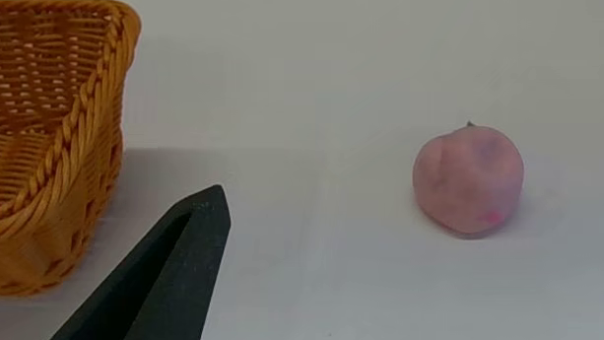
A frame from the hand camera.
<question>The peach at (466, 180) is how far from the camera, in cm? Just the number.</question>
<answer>35.5</answer>
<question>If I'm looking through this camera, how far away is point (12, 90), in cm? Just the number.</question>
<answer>47.7</answer>
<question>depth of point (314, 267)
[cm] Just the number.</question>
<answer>37.9</answer>
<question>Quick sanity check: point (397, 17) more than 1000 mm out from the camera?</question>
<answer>no</answer>
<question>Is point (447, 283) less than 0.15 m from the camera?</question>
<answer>no</answer>
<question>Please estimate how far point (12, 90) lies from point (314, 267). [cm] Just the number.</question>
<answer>24.9</answer>
